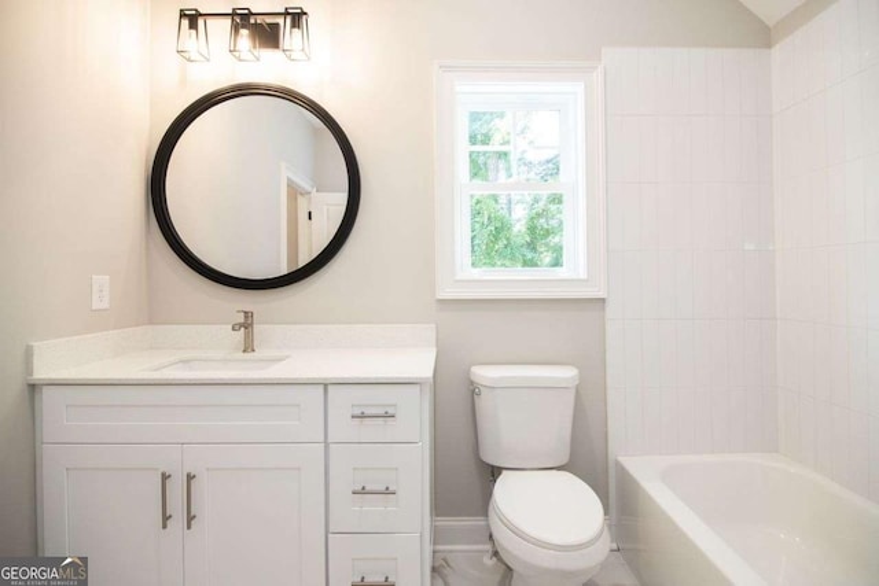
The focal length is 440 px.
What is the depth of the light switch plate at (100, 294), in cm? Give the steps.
Opposite edges: (100, 274), (100, 310)
Real size ~ 12.5 cm
Size in the image = 310 - 274 = 36 px
Distance from the camera = focal length * real size / size in the image = 440 * 12.5 / 36 = 152.8 cm
